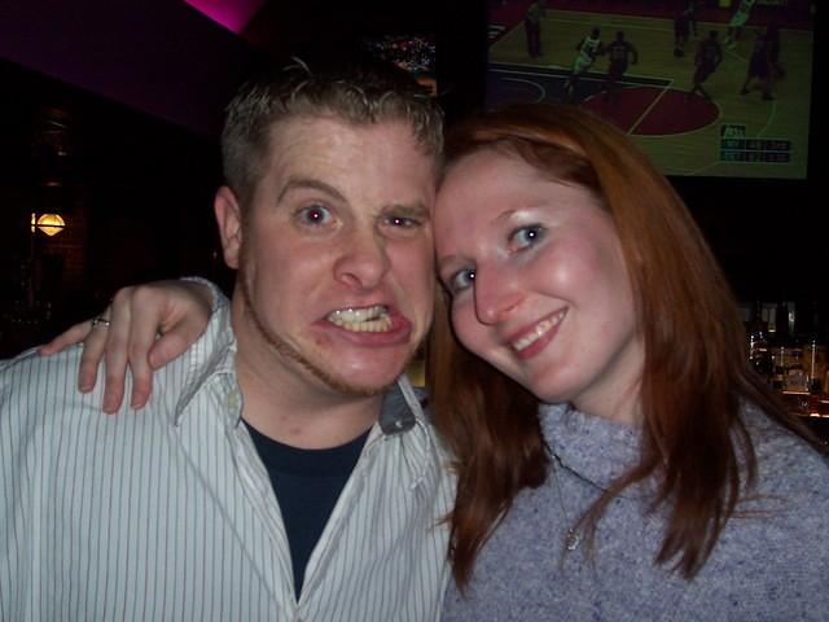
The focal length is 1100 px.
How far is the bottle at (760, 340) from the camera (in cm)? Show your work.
Edge pixels: (756, 306), (763, 378)
True size ≈ 26.3 cm
Size in pixels = √((763 - 756)² + (378 - 306)²) = 72 px
Depth = focal length × true size / size in pixels = 1100 × 26.3 / 72 = 401.8 cm
